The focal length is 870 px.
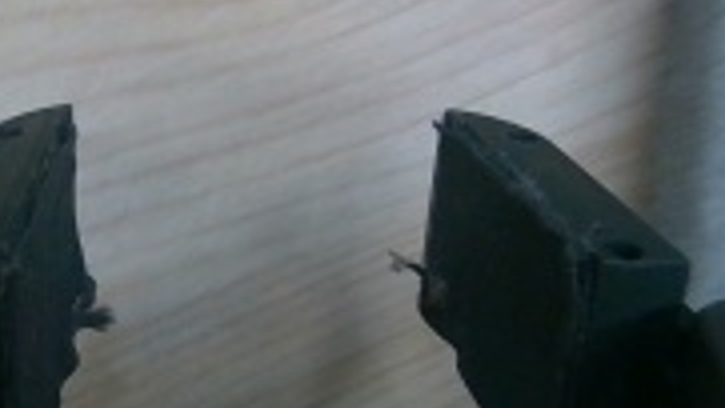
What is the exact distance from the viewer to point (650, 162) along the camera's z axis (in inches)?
5.63

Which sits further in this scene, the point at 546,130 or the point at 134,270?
the point at 546,130

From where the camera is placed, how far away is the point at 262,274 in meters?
0.122

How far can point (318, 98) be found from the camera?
13.6cm

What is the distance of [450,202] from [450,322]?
0.052 ft

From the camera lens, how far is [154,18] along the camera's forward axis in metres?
0.136

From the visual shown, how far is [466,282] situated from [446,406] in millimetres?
31

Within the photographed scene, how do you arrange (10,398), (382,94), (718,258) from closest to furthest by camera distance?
(10,398) < (718,258) < (382,94)

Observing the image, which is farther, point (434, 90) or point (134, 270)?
point (434, 90)

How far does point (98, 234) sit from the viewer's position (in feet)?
0.392

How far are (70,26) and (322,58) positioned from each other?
0.041m

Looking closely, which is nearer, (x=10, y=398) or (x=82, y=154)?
(x=10, y=398)

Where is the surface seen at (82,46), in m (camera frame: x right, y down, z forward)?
(-0.044, -0.025, 0.131)

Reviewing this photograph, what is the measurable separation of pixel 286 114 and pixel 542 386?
6.5 centimetres

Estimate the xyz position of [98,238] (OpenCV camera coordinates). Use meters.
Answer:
(-0.037, 0.005, 0.119)

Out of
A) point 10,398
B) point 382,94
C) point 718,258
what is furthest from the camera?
point 382,94

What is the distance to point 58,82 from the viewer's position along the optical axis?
12.8 cm

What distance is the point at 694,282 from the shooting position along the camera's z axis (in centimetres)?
11.4

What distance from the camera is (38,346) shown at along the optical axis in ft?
0.254

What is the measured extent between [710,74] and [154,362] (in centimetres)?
8.4

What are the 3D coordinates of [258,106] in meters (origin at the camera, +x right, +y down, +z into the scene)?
(-0.016, -0.015, 0.133)

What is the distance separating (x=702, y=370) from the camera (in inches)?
2.92

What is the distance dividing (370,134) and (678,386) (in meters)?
0.067
